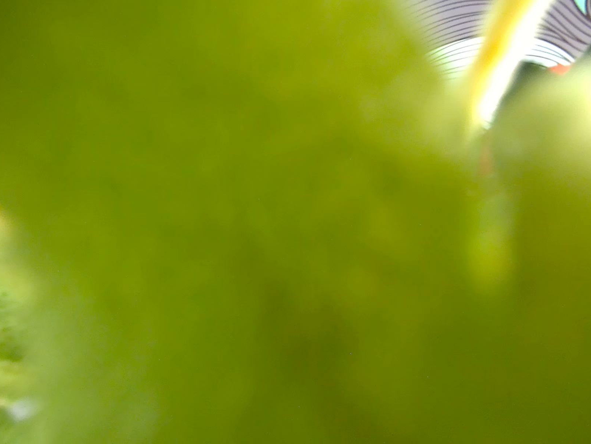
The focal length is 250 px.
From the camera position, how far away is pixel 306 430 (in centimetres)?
6.5

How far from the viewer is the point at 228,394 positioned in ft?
0.21

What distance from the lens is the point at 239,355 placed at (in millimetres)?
53

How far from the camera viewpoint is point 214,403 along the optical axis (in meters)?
0.06

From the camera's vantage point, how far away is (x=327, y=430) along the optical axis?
0.206ft

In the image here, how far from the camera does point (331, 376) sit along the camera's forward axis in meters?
0.05
